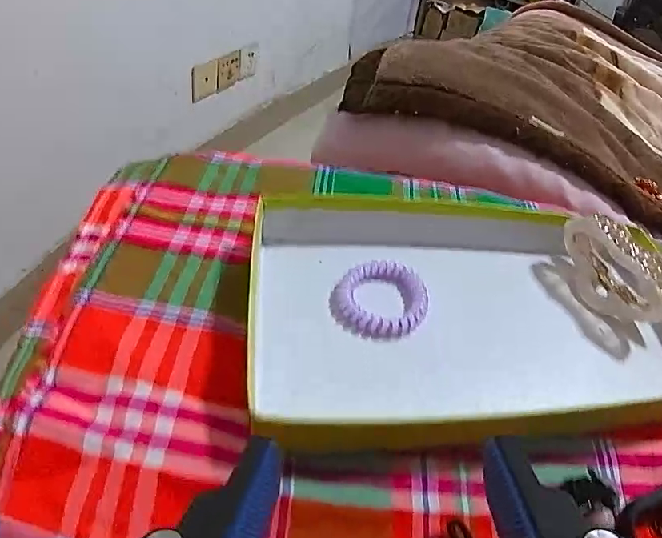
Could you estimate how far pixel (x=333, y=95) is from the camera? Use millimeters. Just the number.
1709
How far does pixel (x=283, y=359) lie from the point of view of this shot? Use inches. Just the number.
9.5
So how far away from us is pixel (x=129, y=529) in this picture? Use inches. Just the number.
6.6
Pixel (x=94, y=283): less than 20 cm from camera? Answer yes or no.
No.
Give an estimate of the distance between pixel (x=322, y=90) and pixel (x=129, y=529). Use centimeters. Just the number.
163.6
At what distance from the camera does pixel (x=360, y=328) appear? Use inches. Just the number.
10.2
